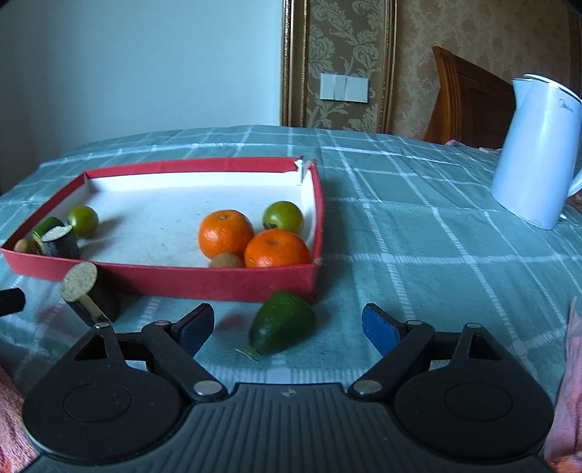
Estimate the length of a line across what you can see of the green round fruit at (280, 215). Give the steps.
Physical span ≈ 3.3 cm
Opposite edges: (263, 212), (303, 219)
Span in the image = √((303 - 263)² + (219 - 212)²) = 41 px
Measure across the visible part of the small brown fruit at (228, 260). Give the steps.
Physical span ≈ 2.2 cm
Opposite edges: (210, 260), (242, 260)
Span in the image = 242 - 210 = 32 px
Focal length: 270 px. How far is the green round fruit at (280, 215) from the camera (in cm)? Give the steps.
Depth = focal length · physical span / span in the image = 270 · 3.3 / 41 = 21.7 cm
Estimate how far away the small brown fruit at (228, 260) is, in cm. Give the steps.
Depth = focal length · physical span / span in the image = 270 · 2.2 / 32 = 18.6 cm
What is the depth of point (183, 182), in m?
0.317
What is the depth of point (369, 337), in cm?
12.2
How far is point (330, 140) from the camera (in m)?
0.525
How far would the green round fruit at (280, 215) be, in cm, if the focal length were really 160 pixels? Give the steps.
Depth = focal length · physical span / span in the image = 160 · 3.3 / 41 = 12.9 cm
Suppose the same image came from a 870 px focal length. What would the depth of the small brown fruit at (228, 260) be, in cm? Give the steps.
Depth = focal length · physical span / span in the image = 870 · 2.2 / 32 = 59.8 cm
